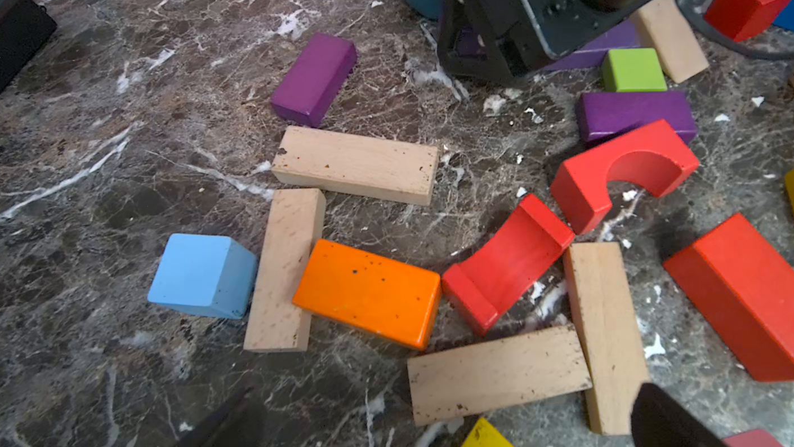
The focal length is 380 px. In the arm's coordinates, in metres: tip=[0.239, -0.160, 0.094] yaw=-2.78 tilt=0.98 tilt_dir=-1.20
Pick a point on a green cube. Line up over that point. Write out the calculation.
Green cube: at (633, 69)
Where the gripper would land: (448, 408)
Offset right in the image ≈ 0.114 m
Offset up in the image ≈ 0.168 m
Image right, in the arm's axes = (cos(yaw), sin(yaw)) = (cos(-2.78), sin(-2.78)) = (-0.935, -0.354)
Image up, in the arm's axes = (-sin(yaw), cos(yaw)) = (0.354, -0.935)
Move = offset right · image right + offset up · image up = 0.114 · (-0.935, -0.354) + 0.168 · (0.354, -0.935) = (-0.047, -0.197) m
Goal = tip + move = (0.239, -0.160) + (-0.047, -0.197) = (0.192, -0.357) m
Length of the move = √((-0.047)² + (-0.197)²) = 0.203 m
Lined up to begin with (within 0.02 m)? 0.203 ≥ 0.02, so no
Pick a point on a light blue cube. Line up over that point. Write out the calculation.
Light blue cube: at (203, 274)
Where the gripper would land: (448, 408)
Offset right in the image ≈ -0.108 m
Offset up in the image ≈ 0.049 m
Image right, in the arm's axes = (cos(yaw), sin(yaw)) = (cos(-2.78), sin(-2.78)) = (-0.935, -0.354)
Image up, in the arm's axes = (-sin(yaw), cos(yaw)) = (0.354, -0.935)
Move = offset right · image right + offset up · image up = -0.108 · (-0.935, -0.354) + 0.049 · (0.354, -0.935) = (0.118, -0.008) m
Goal = tip + move = (0.239, -0.160) + (0.118, -0.008) = (0.357, -0.168) m
Length of the move = √(0.118² + (-0.008)²) = 0.118 m
Lined up to begin with (within 0.02 m)? 0.118 ≥ 0.02, so no
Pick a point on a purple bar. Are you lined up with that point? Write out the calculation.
Purple bar: at (314, 77)
Where the gripper would land: (448, 408)
Offset right in the image ≈ -0.082 m
Offset up in the image ≈ 0.169 m
Image right, in the arm's axes = (cos(yaw), sin(yaw)) = (cos(-2.78), sin(-2.78)) = (-0.935, -0.354)
Image up, in the arm's axes = (-sin(yaw), cos(yaw)) = (0.354, -0.935)
Move = offset right · image right + offset up · image up = -0.082 · (-0.935, -0.354) + 0.169 · (0.354, -0.935) = (0.136, -0.129) m
Goal = tip + move = (0.239, -0.160) + (0.136, -0.129) = (0.375, -0.289) m
Length of the move = √(0.136² + (-0.129)²) = 0.187 m
Lined up (within 0.02 m)? 0.187 ≥ 0.02, so no
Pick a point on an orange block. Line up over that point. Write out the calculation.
Orange block: at (370, 291)
Where the gripper would land: (448, 408)
Offset right in the image ≈ -0.033 m
Offset up in the image ≈ 0.042 m
Image right, in the arm's axes = (cos(yaw), sin(yaw)) = (cos(-2.78), sin(-2.78)) = (-0.935, -0.354)
Image up, in the arm's axes = (-sin(yaw), cos(yaw)) = (0.354, -0.935)
Move = offset right · image right + offset up · image up = -0.033 · (-0.935, -0.354) + 0.042 · (0.354, -0.935) = (0.046, -0.028) m
Goal = tip + move = (0.239, -0.160) + (0.046, -0.028) = (0.285, -0.188) m
Length of the move = √(0.046² + (-0.028)²) = 0.054 m
Lined up to begin with (within 0.02 m)? 0.054 ≥ 0.02, so no
